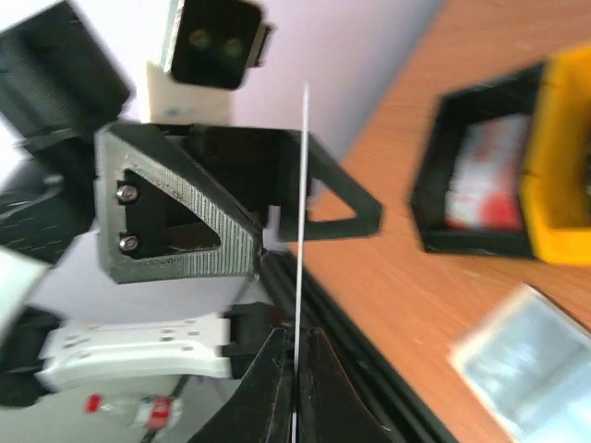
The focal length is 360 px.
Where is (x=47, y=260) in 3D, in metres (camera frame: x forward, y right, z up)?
(0.271, -0.187, -0.031)

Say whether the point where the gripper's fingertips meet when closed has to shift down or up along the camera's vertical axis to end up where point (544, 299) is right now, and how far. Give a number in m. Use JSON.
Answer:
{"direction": "down", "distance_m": 0.038}

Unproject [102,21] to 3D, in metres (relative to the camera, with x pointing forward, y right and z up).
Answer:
(0.503, -0.271, 0.279)

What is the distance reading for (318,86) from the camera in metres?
0.68

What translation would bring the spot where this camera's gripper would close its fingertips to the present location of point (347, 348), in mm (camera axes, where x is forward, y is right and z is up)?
(373, 67, -135)

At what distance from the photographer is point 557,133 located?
306 millimetres

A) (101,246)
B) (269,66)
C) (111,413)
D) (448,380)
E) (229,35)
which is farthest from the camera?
(111,413)

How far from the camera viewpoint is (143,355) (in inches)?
15.38

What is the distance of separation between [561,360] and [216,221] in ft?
1.03

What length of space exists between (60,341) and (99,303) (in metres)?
0.29

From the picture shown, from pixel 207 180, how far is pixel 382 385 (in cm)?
36.8

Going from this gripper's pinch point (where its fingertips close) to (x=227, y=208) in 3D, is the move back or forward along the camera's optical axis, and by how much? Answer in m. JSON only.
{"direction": "forward", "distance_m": 0.020}

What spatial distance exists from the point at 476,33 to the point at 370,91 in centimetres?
22.0

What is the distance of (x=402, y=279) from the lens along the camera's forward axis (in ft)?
1.47

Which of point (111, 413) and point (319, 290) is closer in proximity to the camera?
point (319, 290)

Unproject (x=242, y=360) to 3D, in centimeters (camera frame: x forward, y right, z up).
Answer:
(39.7, -5.8, -15.5)

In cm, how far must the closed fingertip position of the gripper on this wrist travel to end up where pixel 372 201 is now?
8.4

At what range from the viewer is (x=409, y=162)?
20.85 inches

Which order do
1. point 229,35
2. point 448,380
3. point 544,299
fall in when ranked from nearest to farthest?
1. point 229,35
2. point 544,299
3. point 448,380

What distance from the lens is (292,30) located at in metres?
0.63

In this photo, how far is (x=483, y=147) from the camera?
0.41 m

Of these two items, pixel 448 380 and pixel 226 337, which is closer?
pixel 448 380

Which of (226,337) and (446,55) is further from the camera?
(446,55)

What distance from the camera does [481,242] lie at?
0.34 m

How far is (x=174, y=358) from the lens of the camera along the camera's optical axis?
1.292 ft

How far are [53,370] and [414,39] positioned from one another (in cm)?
78.8

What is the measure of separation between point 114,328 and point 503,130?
49.4 cm
